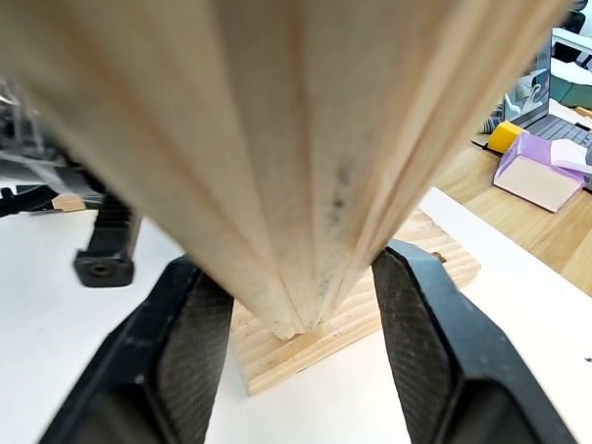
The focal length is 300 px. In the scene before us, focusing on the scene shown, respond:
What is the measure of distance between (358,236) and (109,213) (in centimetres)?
11.4

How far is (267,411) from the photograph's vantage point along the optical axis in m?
0.179

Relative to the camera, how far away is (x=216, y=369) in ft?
0.258

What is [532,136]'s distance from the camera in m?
0.455

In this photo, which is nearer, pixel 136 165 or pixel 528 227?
pixel 136 165

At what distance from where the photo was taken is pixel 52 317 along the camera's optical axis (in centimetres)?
20.7

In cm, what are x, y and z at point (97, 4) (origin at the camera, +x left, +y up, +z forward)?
(2.2, 2.4, 3.3)

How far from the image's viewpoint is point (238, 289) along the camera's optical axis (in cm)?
7.8

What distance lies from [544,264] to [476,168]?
0.205 metres

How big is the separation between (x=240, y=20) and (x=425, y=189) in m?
0.047

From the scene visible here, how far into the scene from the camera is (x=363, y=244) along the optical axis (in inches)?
2.74

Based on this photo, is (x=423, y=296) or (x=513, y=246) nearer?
(x=423, y=296)

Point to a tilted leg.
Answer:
[274, 137]

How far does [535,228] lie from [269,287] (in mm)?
446

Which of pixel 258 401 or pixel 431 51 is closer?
pixel 431 51

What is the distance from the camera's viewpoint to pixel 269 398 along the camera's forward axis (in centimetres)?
18.4

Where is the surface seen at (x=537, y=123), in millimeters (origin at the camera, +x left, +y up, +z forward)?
(-494, 200, 612)

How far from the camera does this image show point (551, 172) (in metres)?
0.391
